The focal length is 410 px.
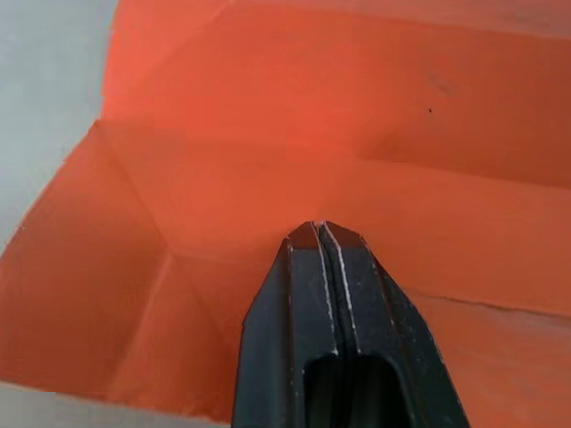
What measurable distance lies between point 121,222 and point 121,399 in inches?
1.67

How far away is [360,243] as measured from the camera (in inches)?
3.06

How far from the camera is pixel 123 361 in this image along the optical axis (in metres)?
0.085

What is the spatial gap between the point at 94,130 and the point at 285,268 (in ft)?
0.273

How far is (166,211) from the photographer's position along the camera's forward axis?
0.351 feet

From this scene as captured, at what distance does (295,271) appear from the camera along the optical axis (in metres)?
0.070

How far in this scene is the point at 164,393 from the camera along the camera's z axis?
0.083m

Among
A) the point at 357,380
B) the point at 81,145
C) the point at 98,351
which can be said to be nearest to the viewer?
the point at 357,380

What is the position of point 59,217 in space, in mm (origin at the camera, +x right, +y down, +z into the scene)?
(-56, 1, 100)

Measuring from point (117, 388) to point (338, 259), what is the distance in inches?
2.08

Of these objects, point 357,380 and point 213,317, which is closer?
point 357,380

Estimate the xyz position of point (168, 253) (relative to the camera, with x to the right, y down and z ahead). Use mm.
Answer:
(-29, 10, 102)

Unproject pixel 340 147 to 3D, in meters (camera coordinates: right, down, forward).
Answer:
(0.016, -0.019, 0.118)

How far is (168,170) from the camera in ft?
0.372

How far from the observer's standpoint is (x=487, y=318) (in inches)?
3.69

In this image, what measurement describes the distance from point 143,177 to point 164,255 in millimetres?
25

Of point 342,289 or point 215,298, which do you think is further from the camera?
point 215,298

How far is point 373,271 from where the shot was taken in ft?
0.231

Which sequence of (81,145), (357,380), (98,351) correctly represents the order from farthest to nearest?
(81,145), (98,351), (357,380)

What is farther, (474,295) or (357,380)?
(474,295)

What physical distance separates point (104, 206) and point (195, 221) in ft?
0.078

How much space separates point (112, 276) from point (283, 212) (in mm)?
44

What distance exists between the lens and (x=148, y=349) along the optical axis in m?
0.087
